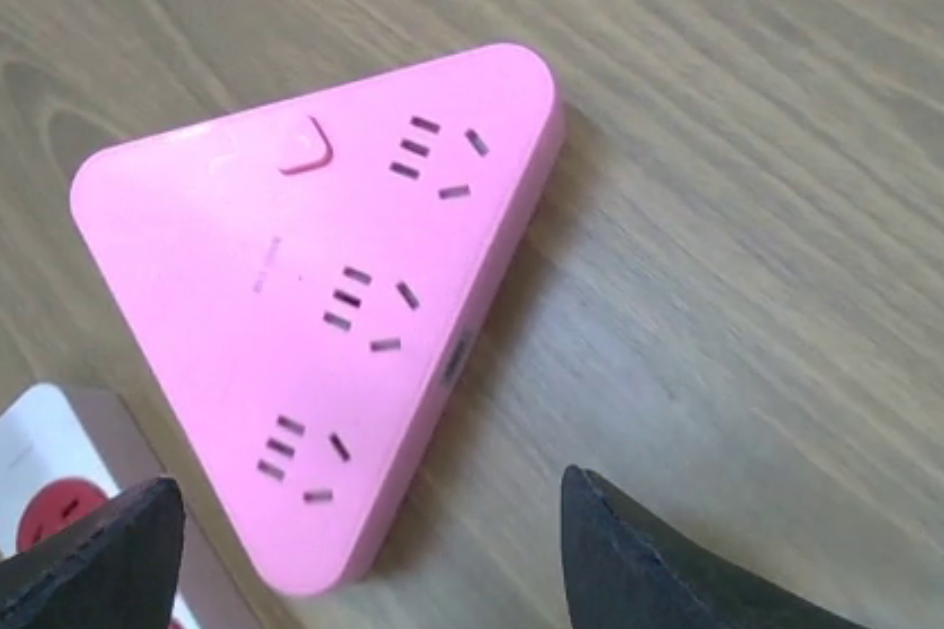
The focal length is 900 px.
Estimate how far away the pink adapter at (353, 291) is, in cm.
23.7
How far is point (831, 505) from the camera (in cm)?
20.8
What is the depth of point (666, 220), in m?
0.233
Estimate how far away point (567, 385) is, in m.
0.237
